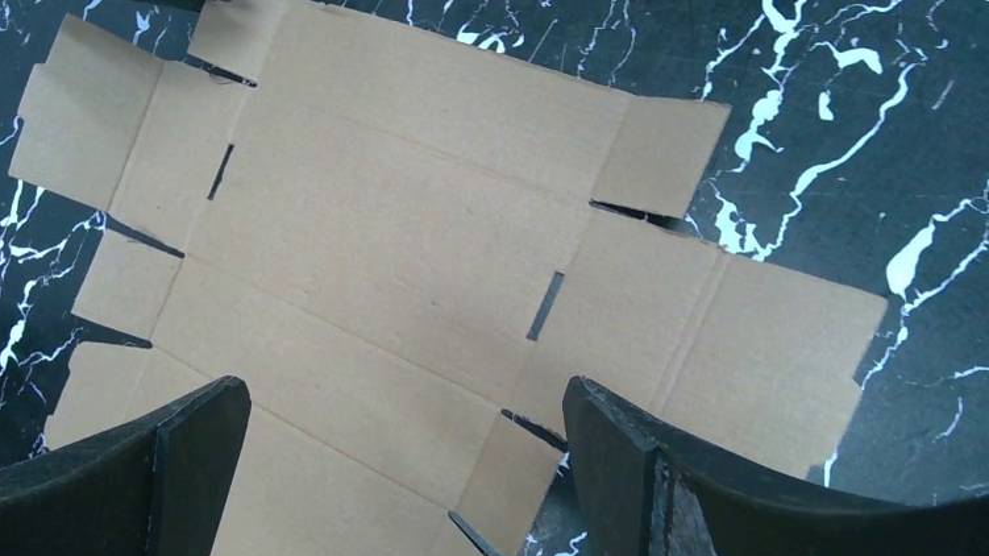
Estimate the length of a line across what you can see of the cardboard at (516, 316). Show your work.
True size ~ 36.2 cm
Edges: (83, 316), (879, 316)
Size in pixels = 879 - 83 = 796 px
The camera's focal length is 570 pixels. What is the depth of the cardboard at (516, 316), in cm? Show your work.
Distance = focal length * true size / size in pixels = 570 * 36.2 / 796 = 25.9 cm
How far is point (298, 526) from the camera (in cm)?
25.9
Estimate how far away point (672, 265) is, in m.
0.223
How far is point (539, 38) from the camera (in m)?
0.246
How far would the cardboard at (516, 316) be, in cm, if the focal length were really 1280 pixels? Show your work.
Distance = focal length * true size / size in pixels = 1280 * 36.2 / 796 = 58.2 cm
